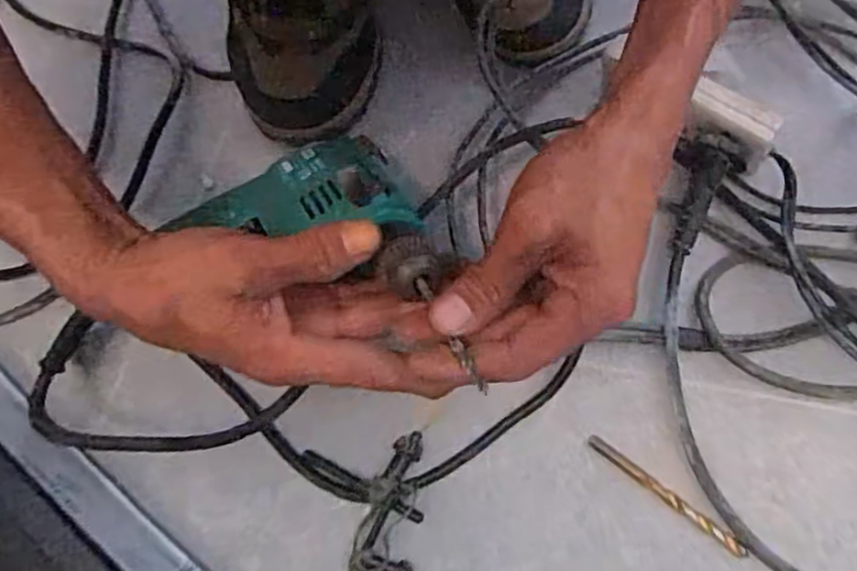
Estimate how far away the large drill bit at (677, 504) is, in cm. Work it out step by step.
Endpoints: (588, 440), (747, 554)
Real size ≈ 10.3 cm
Size in pixels = √((747 − 588)² + (554 − 440)²) = 196 px
Focal length ≈ 690 px
Distance = focal length × real size / size in pixels = 690 × 10.3 / 196 = 36.3 cm
